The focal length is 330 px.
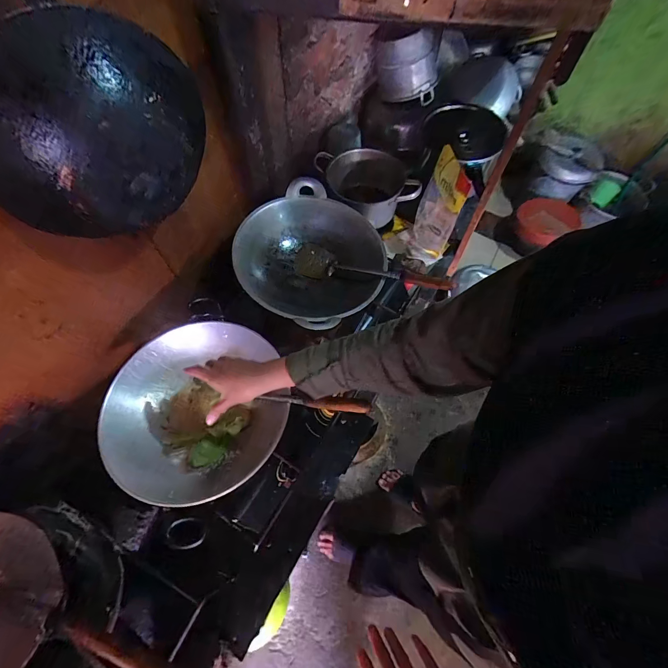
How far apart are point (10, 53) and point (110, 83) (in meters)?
0.08

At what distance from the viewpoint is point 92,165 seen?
0.41 metres

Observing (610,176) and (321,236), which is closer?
(321,236)

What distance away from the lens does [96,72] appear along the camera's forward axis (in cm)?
37.4

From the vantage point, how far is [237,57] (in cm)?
62.3

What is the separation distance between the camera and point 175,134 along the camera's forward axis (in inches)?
18.29

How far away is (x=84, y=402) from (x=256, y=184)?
64.9 cm

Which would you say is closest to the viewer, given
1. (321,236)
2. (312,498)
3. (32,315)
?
(32,315)

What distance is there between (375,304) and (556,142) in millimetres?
1457

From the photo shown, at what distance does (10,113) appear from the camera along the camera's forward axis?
357mm

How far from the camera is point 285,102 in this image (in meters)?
0.89

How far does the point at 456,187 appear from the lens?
863 millimetres

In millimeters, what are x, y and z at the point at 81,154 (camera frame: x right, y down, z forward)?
(-303, -216, 399)

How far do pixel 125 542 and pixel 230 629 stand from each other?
272 millimetres

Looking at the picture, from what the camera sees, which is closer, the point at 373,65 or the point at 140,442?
the point at 140,442

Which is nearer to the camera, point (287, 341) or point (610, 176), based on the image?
point (287, 341)

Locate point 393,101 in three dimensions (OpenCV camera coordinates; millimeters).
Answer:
(206, -805, 1152)

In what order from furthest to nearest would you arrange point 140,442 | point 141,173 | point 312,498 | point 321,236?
1. point 321,236
2. point 312,498
3. point 140,442
4. point 141,173

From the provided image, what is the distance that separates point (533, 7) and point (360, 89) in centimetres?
80.9

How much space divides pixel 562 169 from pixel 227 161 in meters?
1.69

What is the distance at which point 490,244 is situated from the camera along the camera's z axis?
6.437 ft

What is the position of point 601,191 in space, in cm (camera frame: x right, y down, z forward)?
(138.5, -73.8, 172.1)

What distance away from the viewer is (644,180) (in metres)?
1.70
